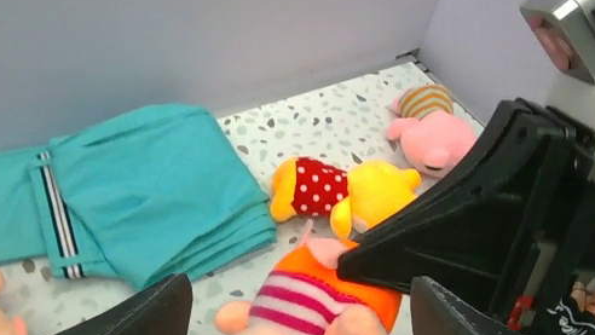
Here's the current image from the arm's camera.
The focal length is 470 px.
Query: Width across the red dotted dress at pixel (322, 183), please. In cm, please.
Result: I'd put it at 6.7 centimeters.
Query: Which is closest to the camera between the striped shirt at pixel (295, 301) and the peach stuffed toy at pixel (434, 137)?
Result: It's the striped shirt.
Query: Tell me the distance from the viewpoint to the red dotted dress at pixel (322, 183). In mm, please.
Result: Looks like 595 millimeters.
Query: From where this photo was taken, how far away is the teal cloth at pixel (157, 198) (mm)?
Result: It's roughly 559 millimeters from the lens.
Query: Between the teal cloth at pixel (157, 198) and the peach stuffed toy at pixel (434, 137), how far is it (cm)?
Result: Estimated: 39.1 centimeters.
